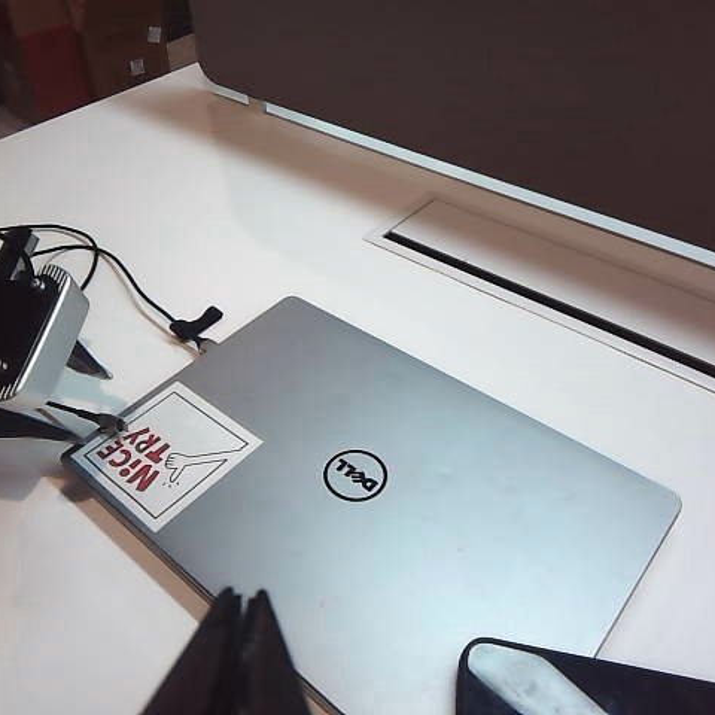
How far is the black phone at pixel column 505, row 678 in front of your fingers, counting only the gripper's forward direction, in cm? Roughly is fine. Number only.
14
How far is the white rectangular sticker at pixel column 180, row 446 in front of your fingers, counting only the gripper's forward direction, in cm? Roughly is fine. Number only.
29
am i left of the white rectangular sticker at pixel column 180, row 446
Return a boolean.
False
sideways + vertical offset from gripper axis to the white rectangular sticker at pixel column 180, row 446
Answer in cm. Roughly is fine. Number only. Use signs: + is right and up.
[-8, -21]
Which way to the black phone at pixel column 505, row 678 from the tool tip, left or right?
right
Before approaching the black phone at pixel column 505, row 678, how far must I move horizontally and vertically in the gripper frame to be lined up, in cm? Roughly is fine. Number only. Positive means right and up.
[10, -23]
